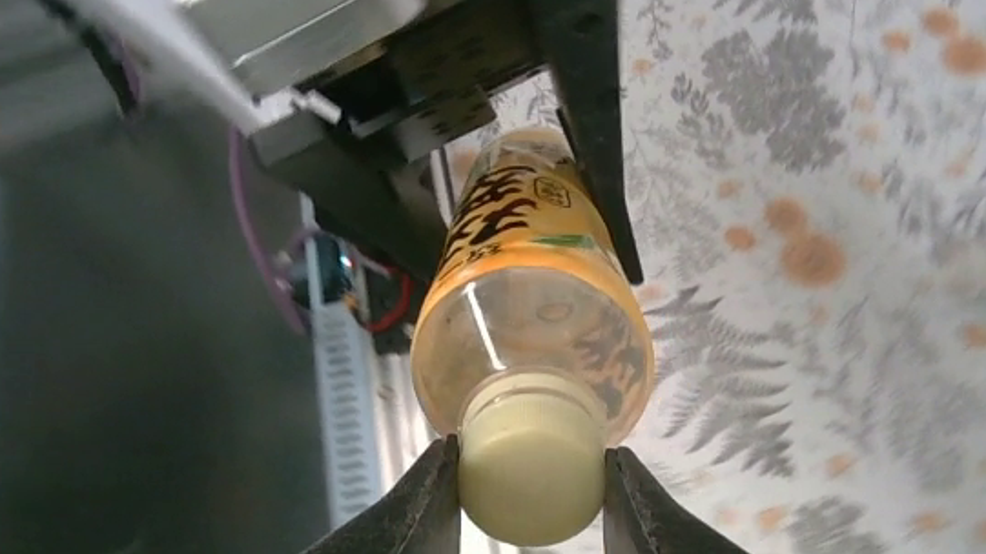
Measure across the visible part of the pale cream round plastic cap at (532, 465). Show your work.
Physical size: about 3.5 cm
Opposite edges: (532, 374), (532, 545)
Size in pixels = 545 - 374 = 171 px
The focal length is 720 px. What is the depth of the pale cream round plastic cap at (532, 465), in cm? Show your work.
Distance = focal length * physical size / size in pixels = 720 * 3.5 / 171 = 14.7 cm
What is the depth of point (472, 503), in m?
0.14
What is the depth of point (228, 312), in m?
0.61
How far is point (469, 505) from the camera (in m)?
0.14
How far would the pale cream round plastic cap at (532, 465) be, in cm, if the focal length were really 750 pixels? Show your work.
Distance = focal length * physical size / size in pixels = 750 * 3.5 / 171 = 15.4 cm
